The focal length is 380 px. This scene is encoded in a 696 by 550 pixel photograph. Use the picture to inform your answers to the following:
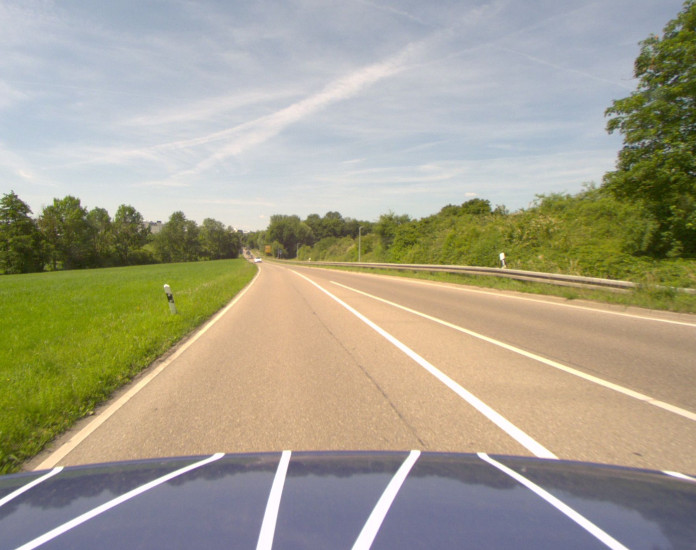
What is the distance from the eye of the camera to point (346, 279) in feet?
79.2

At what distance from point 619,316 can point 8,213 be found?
8910cm

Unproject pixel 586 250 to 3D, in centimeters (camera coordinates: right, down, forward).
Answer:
(935, -101, 1714)

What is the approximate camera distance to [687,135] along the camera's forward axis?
14.2 m

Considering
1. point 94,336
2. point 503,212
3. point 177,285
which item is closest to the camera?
point 94,336

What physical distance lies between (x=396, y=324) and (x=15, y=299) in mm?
16195

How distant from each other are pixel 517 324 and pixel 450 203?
108 ft

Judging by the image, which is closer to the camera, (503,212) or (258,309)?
(258,309)

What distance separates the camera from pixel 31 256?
67.9 metres

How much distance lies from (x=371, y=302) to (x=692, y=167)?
10.1 meters

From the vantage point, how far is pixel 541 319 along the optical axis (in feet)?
30.9

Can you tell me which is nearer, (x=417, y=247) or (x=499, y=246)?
(x=499, y=246)

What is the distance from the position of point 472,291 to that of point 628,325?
22.2 feet

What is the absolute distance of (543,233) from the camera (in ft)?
66.3

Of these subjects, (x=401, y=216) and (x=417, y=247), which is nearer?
(x=417, y=247)

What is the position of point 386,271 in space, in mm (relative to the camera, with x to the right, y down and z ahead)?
(2310, -279, 26601)

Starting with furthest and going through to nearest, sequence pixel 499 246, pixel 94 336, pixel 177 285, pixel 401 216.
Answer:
pixel 401 216 → pixel 499 246 → pixel 177 285 → pixel 94 336

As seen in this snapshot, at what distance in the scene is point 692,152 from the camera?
1467 cm

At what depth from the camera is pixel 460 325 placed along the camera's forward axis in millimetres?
9009

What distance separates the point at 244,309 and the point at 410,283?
1049 cm

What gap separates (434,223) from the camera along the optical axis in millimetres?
37029

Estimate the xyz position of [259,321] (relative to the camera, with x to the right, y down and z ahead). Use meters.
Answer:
(-2.42, 1.23, 9.86)

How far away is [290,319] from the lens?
10094 millimetres
